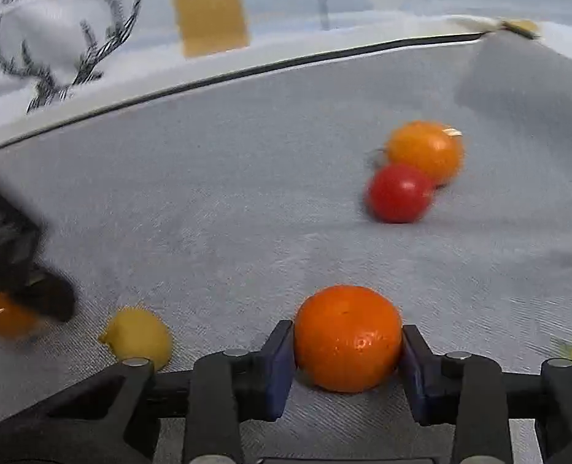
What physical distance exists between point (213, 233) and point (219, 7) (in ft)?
0.791

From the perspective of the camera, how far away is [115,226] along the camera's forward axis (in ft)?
0.778

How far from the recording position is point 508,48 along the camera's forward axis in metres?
0.264

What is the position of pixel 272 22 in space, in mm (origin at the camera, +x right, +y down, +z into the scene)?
(-16, -182, 372)

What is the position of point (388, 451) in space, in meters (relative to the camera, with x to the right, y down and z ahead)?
(0.032, 0.073, 0.137)

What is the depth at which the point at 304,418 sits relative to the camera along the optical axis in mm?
151

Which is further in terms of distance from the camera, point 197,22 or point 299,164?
point 197,22

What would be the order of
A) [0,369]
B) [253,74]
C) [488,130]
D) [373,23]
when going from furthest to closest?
[373,23] → [253,74] → [488,130] → [0,369]

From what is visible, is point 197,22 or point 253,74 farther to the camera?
point 197,22

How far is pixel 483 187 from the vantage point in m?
0.222

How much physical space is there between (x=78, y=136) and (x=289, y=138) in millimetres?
157

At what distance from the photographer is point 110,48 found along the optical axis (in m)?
0.383

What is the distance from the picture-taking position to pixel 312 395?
156 millimetres

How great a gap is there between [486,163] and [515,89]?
6.5 centimetres

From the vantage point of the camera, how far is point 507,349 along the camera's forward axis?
157 millimetres

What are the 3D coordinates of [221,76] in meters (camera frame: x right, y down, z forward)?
(-0.046, -0.107, 0.305)

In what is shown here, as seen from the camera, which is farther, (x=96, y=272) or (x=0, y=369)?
(x=96, y=272)

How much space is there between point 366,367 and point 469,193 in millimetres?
133

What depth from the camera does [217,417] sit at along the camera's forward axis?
0.074 meters

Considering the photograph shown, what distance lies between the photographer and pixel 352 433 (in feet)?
0.473

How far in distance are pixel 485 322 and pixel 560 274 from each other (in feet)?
0.151

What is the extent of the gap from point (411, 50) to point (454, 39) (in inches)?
1.31

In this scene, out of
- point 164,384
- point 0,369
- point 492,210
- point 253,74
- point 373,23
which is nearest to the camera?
point 164,384
